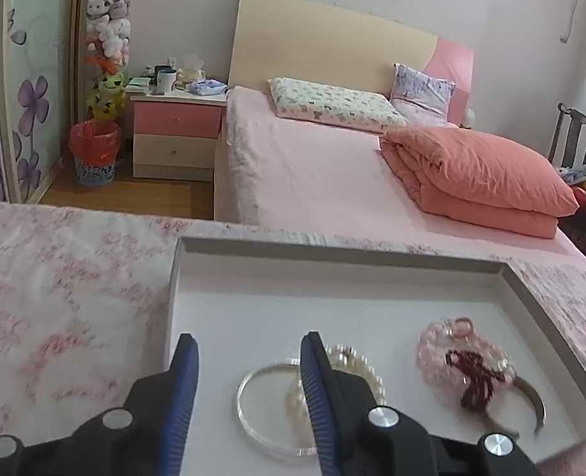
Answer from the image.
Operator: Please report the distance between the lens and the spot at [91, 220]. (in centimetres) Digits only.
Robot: 33.6
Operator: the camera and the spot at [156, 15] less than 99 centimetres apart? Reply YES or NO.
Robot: NO
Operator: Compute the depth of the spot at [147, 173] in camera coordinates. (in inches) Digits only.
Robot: 75.1
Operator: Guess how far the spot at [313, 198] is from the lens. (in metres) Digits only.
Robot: 1.155
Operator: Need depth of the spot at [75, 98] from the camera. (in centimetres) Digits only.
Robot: 187.6
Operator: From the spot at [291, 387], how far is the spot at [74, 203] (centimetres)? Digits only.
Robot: 173.9
